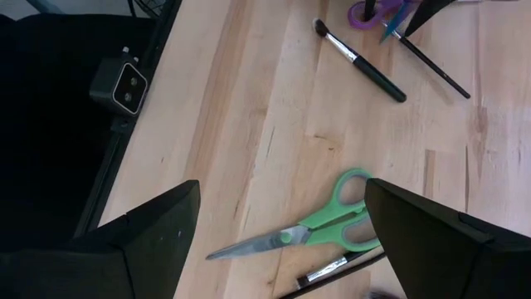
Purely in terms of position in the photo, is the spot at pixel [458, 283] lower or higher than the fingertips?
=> Lower
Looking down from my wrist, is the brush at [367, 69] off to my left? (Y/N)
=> N
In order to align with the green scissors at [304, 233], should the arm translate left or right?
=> Right
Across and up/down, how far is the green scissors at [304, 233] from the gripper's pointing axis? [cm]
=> Right: 2.8 cm, then down: 11.3 cm
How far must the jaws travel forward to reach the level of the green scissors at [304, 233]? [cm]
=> 11.8 cm
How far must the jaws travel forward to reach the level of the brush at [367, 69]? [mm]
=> 222 mm
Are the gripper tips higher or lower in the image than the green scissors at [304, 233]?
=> Higher
